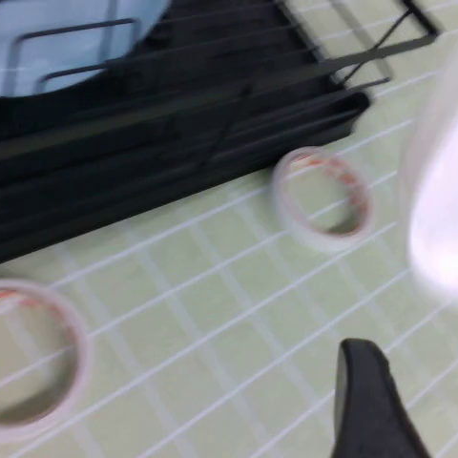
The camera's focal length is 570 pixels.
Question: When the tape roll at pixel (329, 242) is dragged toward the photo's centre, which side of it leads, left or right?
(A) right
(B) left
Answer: B

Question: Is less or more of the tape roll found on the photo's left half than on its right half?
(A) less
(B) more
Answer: A

